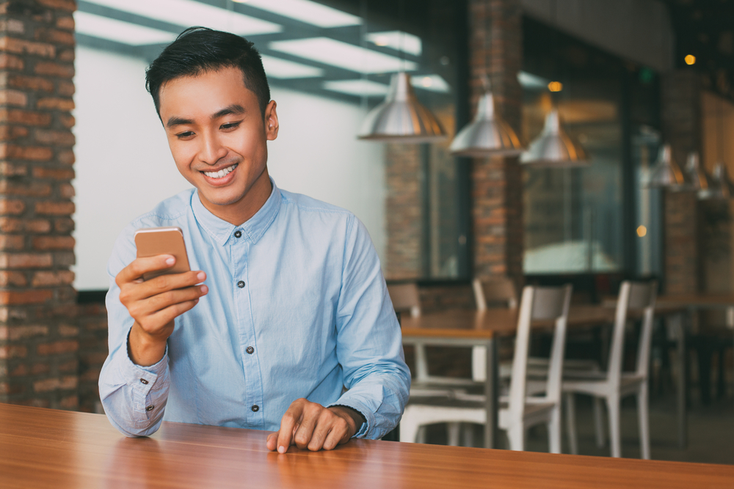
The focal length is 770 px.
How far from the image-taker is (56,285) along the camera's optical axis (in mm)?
3018

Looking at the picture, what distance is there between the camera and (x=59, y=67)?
3031mm

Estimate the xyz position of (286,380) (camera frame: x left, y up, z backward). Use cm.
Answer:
(14, -24, -135)

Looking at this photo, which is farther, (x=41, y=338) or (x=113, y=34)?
(x=113, y=34)

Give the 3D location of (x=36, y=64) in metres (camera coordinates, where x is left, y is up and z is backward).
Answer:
(1.27, 0.69, -2.95)

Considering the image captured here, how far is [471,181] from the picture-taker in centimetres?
596

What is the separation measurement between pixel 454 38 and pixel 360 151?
1468mm

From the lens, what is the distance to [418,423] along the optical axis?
3061mm

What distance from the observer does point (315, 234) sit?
4.73 feet

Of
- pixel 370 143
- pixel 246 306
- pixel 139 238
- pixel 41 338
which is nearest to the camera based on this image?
pixel 139 238

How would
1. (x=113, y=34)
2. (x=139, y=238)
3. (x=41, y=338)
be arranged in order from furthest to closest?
1. (x=113, y=34)
2. (x=41, y=338)
3. (x=139, y=238)

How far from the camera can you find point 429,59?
5727mm

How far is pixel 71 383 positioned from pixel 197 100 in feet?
7.06

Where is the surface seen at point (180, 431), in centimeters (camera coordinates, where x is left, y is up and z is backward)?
(28, -29, -118)

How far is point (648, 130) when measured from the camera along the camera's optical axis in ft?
30.0

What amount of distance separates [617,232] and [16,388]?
6.97 m

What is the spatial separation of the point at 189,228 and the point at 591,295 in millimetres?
5665

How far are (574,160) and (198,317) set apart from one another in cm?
365

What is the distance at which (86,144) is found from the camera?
336 centimetres

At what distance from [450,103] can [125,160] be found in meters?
3.00

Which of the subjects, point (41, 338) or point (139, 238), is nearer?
point (139, 238)

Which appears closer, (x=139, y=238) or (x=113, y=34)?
(x=139, y=238)

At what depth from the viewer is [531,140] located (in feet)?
21.7
